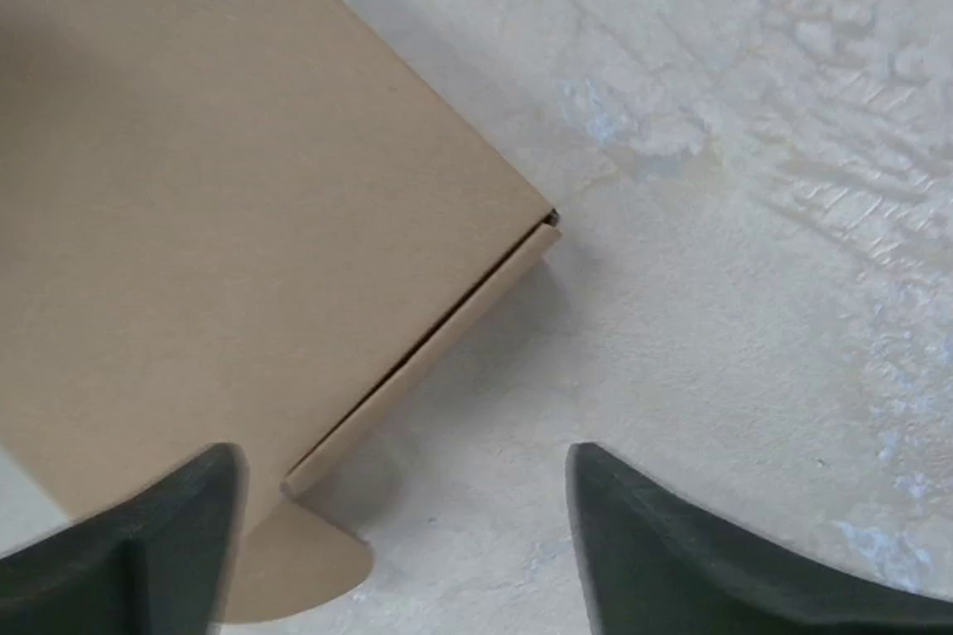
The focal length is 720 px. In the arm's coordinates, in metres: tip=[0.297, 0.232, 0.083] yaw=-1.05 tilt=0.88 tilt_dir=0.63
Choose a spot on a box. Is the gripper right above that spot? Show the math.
Box: pixel (176, 226)
Going straight down, the gripper lands at: (435, 427)
Error right in the picture ≈ -0.058 m
Error up in the picture ≈ 0.053 m
Picture right, in the arm's axes = (cos(yaw), sin(yaw)) = (cos(-1.05), sin(-1.05)) = (0.498, -0.867)
Picture up, in the arm's axes = (-sin(yaw), cos(yaw)) = (0.867, 0.498)
Move = error right · picture right + error up · picture up = -0.058 · (0.498, -0.867) + 0.053 · (0.867, 0.498) = (0.017, 0.077) m
Goal = tip + move = (0.297, 0.232) + (0.017, 0.077) = (0.314, 0.309) m
Distance to move = √(0.017² + 0.077²) = 0.079 m
Lined up (within 0.02 m)? 0.079 ≥ 0.02, so no
